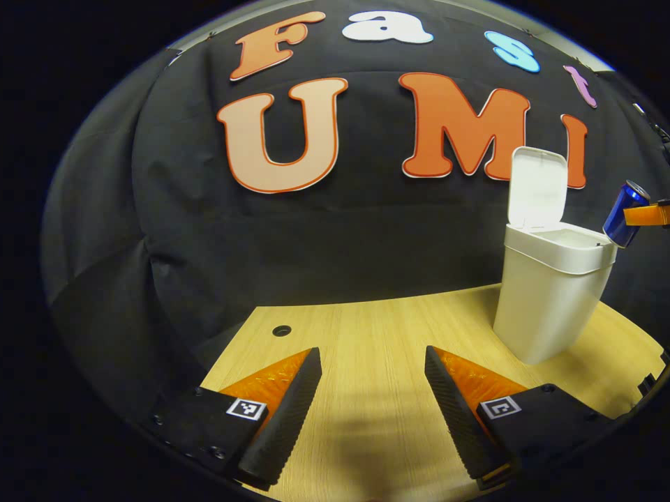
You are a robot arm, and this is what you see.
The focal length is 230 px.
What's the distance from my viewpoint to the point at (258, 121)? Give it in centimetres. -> Estimated at 40.2 centimetres.
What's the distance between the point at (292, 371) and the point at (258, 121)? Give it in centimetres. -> They're about 52.2 centimetres apart.
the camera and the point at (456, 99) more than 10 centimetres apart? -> Yes.
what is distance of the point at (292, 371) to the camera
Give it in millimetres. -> It's roughly 109 millimetres from the lens.
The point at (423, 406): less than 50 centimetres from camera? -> Yes.
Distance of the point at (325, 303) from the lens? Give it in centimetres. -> It's about 61.4 centimetres away.
